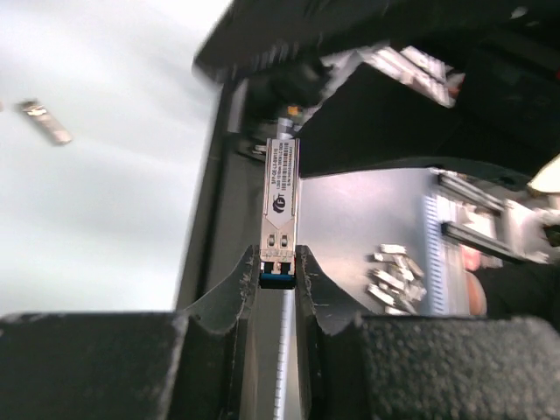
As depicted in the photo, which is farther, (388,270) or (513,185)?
(388,270)

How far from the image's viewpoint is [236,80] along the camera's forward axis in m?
0.11

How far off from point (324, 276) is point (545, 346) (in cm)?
7.4

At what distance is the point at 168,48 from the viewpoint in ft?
1.60

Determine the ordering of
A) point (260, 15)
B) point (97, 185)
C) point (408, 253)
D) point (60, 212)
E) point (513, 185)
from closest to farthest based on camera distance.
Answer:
point (260, 15), point (513, 185), point (60, 212), point (97, 185), point (408, 253)

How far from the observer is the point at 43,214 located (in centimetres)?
35.8

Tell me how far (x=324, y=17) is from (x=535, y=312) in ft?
2.56

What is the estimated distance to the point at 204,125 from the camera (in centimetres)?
49.0

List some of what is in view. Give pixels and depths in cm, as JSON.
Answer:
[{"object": "plug", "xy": [280, 206], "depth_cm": 14.6}]

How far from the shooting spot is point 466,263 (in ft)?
2.48

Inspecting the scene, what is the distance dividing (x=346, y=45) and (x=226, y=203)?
39.1cm

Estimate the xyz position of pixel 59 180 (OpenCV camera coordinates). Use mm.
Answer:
(-247, -35, 373)

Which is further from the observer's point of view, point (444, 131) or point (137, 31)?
point (137, 31)

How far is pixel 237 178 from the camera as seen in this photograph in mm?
495

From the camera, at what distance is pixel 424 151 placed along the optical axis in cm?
16.7

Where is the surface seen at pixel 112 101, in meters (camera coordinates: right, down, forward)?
(-0.214, -0.139, 0.425)

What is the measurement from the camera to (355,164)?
179 millimetres

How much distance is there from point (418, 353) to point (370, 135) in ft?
0.53
